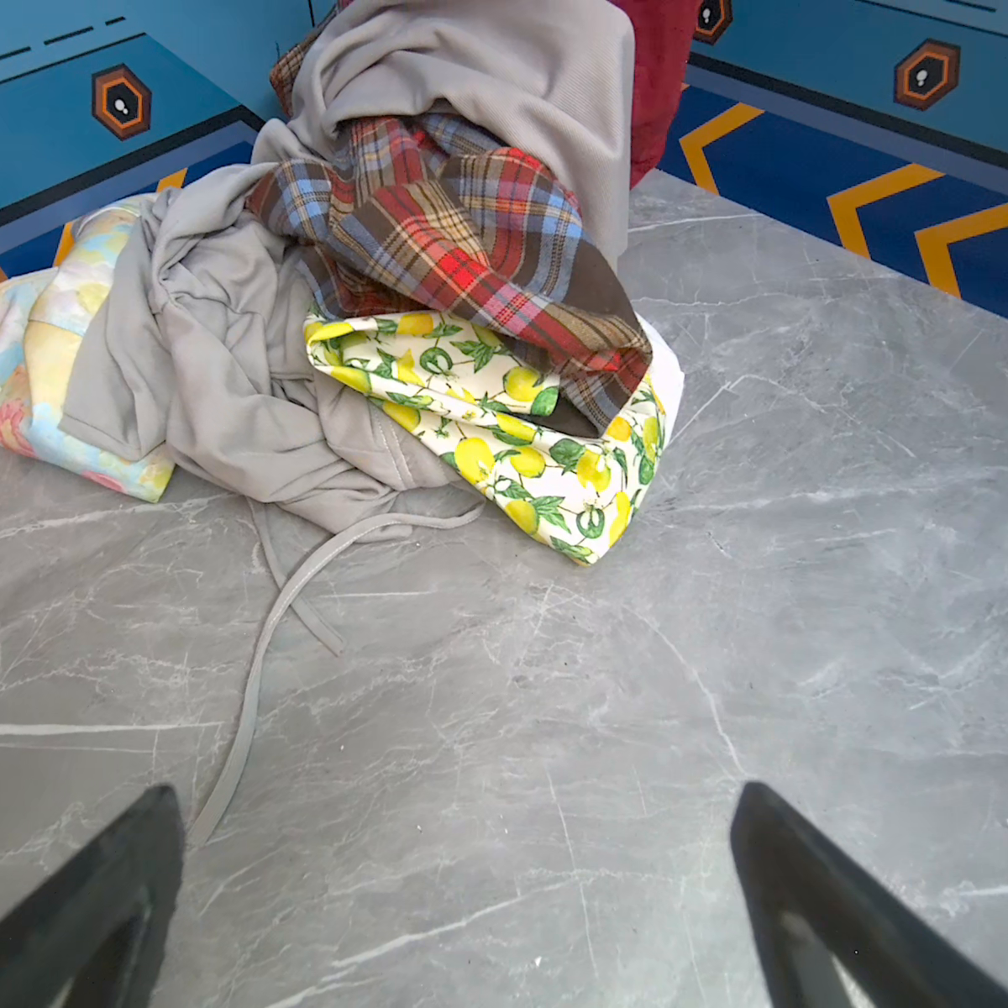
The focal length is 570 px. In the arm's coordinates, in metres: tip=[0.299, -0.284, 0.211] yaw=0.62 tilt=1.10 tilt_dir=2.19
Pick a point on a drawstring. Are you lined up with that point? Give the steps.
Drawstring: pixel (212, 810)
Going straight down, the gripper lands at: (456, 896)
Gap right in the picture ≈ -0.114 m
Gap up in the picture ≈ 0.033 m
Picture right, in the arm's axes = (cos(yaw), sin(yaw)) = (cos(0.62), sin(0.62)) = (0.814, 0.581)
Picture up, in the arm's axes = (-sin(yaw), cos(yaw)) = (-0.581, 0.814)
Move = gap right × picture right + gap up × picture up = -0.114 × (0.814, 0.581) + 0.033 × (-0.581, 0.814) = (-0.112, -0.039) m
New position = tip + move = (0.299, -0.284) + (-0.112, -0.039) = (0.187, -0.323) m
Length of the move = √((-0.112)² + (-0.039)²) = 0.119 m
Lined up (within 0.02 m)? 0.119 ≥ 0.02, so no
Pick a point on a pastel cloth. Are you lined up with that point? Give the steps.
Pastel cloth: pixel (39, 309)
Going straight down, the gripper lands at: (456, 896)
Gap right in the picture ≈ -0.243 m
Gap up in the picture ≈ 0.267 m
Picture right, in the arm's axes = (cos(yaw), sin(yaw)) = (cos(0.62), sin(0.62)) = (0.814, 0.581)
Picture up, in the arm's axes = (-sin(yaw), cos(yaw)) = (-0.581, 0.814)
Move = gap right × picture right + gap up × picture up = -0.243 × (0.814, 0.581) + 0.267 × (-0.581, 0.814) = (-0.353, 0.076) m
New position = tip + move = (0.299, -0.284) + (-0.353, 0.076) = (-0.054, -0.208) m
Length of the move = √((-0.353)² + 0.076²) = 0.361 m
Lined up (within 0.02 m)? 0.361 ≥ 0.02, so no
